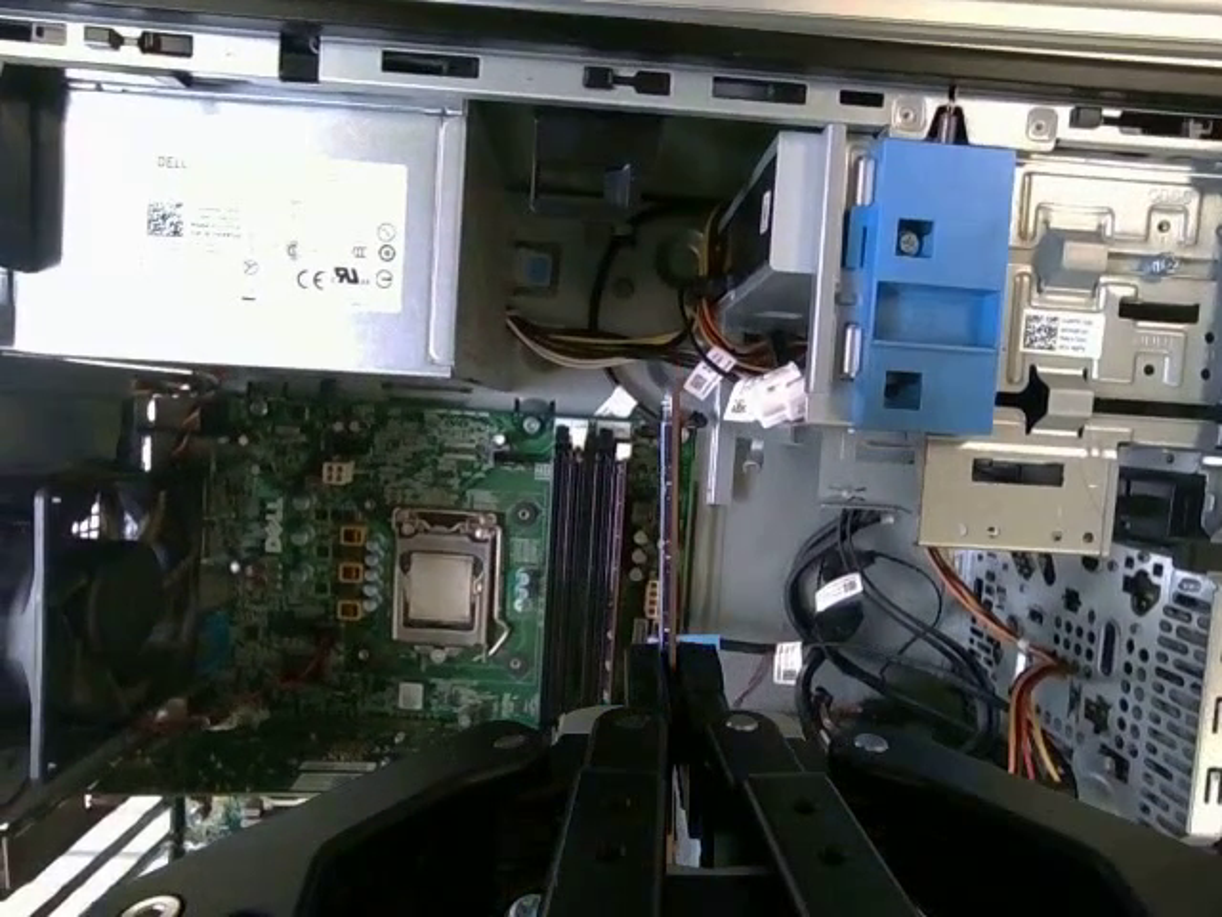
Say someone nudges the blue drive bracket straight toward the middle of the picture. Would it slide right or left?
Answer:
Left.
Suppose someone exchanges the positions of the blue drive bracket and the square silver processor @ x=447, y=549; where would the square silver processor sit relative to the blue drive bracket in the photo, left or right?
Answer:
Right.
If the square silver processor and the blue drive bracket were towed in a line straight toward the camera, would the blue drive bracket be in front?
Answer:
Yes.
